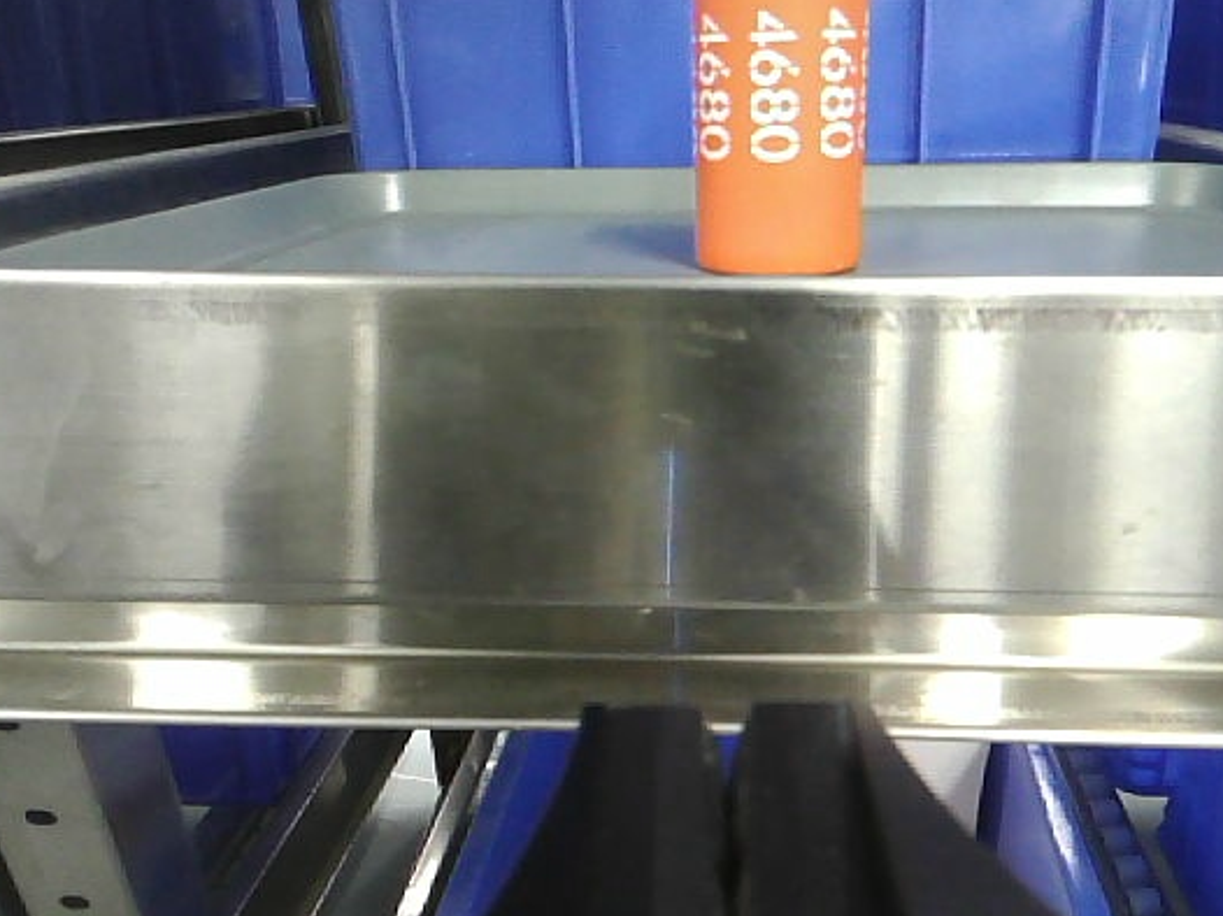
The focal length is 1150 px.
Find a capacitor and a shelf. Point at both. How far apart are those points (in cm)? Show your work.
Capacitor: pixel (775, 112), depth ≈ 28.9 cm
Shelf: pixel (666, 447), depth ≈ 22.6 cm
Difference in the image plane ≈ 8.9 cm
Depth difference = 28.9 - 22.6 = 6.3 cm
Straight-line distance = √(difference in the image plane² + depth difference²) = √(8.9² + 6.3²) = 10.9 cm
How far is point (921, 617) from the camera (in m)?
0.24
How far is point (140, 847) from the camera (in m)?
0.48
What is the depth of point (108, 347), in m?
0.23
